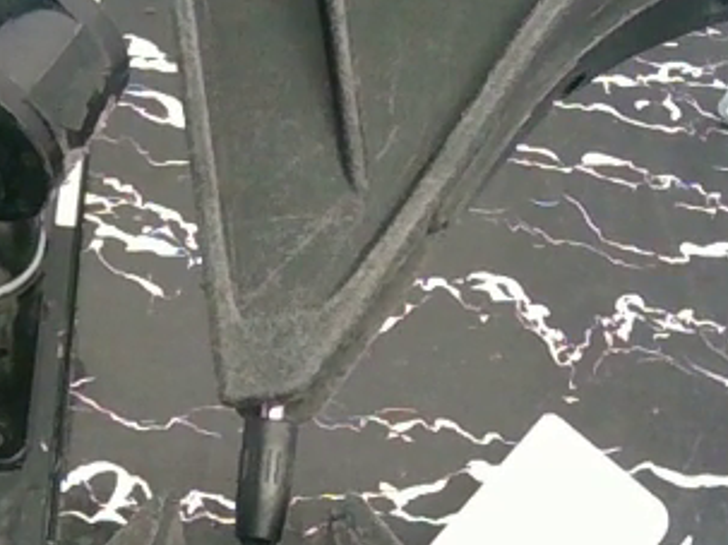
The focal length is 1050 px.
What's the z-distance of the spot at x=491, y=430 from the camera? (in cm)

47.4 cm.

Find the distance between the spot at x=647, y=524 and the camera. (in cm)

44.0 cm.

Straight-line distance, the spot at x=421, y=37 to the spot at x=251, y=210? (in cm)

3.6 cm.

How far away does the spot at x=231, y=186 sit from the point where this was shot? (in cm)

15.2 cm.

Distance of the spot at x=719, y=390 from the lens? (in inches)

20.9 in.

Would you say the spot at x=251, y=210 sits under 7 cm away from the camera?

Nope.

